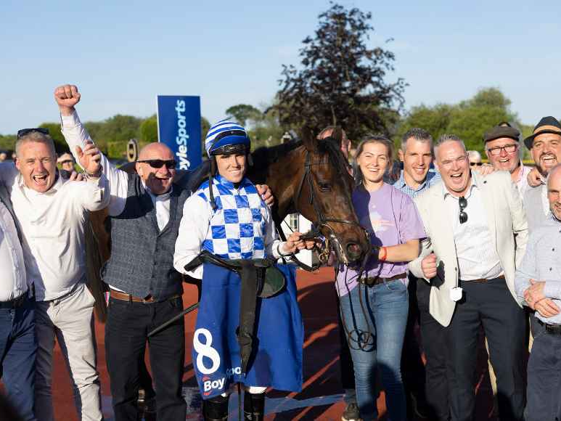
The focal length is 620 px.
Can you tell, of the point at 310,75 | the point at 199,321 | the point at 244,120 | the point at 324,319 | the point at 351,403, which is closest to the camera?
the point at 199,321

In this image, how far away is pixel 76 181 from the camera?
363 cm

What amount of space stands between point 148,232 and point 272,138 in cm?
3549

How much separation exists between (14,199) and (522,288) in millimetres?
2989

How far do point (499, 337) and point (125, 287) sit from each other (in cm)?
231

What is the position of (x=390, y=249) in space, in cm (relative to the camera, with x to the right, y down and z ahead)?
(66, 23, 370)

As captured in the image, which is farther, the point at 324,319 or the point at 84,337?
the point at 324,319

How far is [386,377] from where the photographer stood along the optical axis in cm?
374

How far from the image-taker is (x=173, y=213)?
3.78 metres

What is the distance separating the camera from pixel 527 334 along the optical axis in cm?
465

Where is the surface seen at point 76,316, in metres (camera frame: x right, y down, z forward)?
(-1.23, 0.64, 3.71)

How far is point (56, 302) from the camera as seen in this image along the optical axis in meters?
3.66

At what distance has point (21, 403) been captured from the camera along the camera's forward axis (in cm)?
340

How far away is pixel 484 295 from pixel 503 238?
1.23 feet

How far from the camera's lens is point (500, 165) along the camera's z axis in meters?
4.80

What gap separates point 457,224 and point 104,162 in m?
2.22

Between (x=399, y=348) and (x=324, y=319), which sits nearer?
(x=399, y=348)

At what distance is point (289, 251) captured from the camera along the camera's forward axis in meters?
3.47

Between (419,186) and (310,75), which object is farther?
(310,75)

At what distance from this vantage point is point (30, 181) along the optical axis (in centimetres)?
357

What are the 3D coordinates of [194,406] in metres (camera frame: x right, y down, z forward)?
(-0.70, 1.60, 5.01)

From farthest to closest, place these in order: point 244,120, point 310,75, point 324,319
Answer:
point 244,120 > point 310,75 > point 324,319

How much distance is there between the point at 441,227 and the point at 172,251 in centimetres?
170
